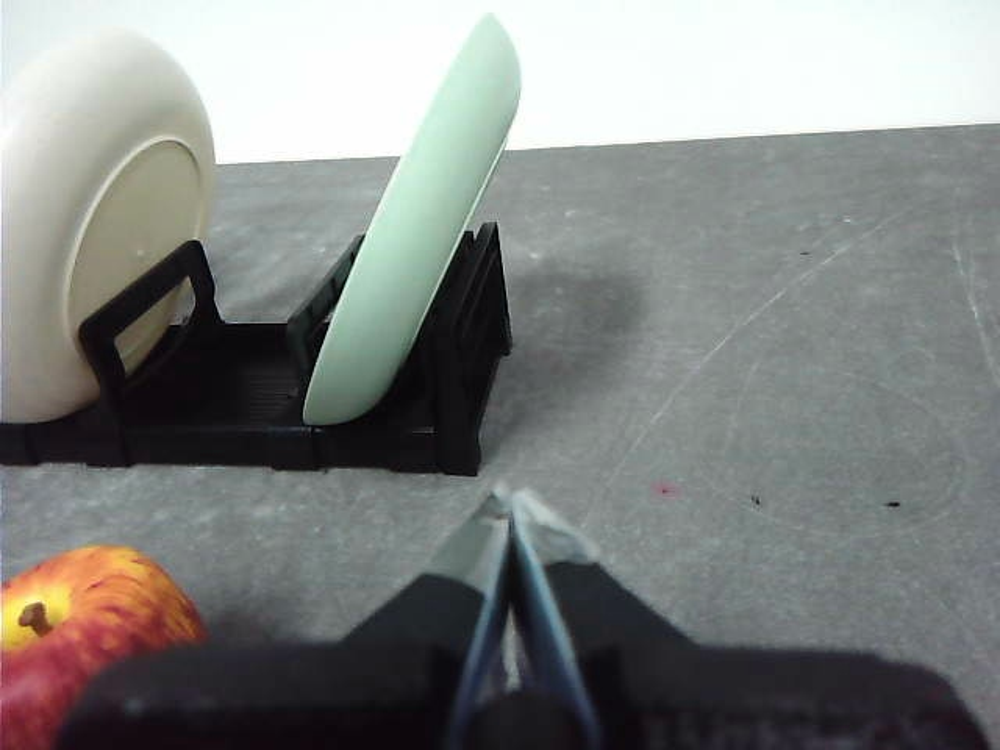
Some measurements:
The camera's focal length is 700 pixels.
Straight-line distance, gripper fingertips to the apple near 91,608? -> ~14.3 cm
